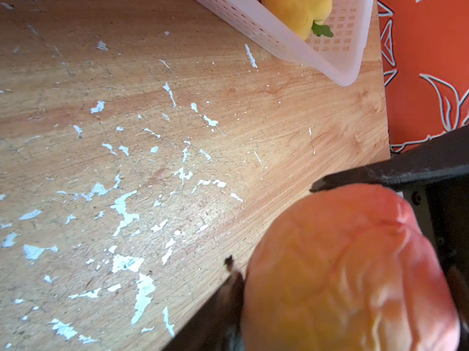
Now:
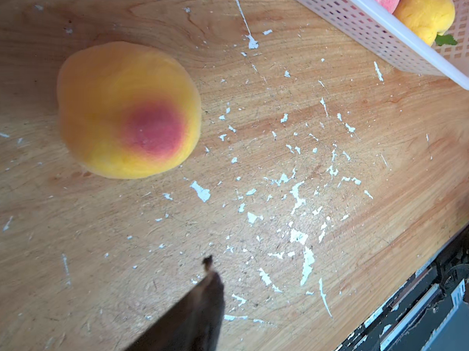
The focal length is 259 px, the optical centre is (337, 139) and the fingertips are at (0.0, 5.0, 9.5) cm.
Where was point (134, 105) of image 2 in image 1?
out of view
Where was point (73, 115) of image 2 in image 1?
out of view
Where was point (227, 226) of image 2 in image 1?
out of view
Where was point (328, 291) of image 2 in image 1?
[177, 320]
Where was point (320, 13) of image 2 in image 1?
out of view
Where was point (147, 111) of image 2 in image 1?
out of view
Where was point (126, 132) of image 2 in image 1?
out of view
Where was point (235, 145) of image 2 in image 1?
out of view
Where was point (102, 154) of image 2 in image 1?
out of view
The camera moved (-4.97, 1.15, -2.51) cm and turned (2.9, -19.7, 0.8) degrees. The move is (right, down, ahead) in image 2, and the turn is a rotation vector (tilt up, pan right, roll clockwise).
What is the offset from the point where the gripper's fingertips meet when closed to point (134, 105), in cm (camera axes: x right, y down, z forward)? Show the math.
Match in image 1: out of view, so can't triangulate
Estimated depth ≈ 14.1 cm
Right of the camera ≈ -11.1 cm
Down from the camera ≈ -1.7 cm
From the fingertips = (right, down, depth) − fingertips = (-11.1, -1.7, 14.1) − (0.0, 5.0, 9.5) = (-11.1, -6.7, 4.6) cm
Between the fingers? no
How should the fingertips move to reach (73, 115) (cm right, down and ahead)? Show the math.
Match in image 1: out of view, so can't triangulate
Estimated depth ≈ 13.6 cm
Right of the camera = (x − centre x) × depth / focal length = (73 − 337) × 13.6 / 259 = -13.9 cm
Down from the camera = (y − centre y) × depth / focal length = (115 − 139) × 13.6 / 259 = -1.3 cm
From the fingertips = (right, down, depth) − fingertips = (-13.9, -1.3, 13.6) − (0.0, 5.0, 9.5) = (-13.9, -6.3, 4.1) cm
Between the fingers? no
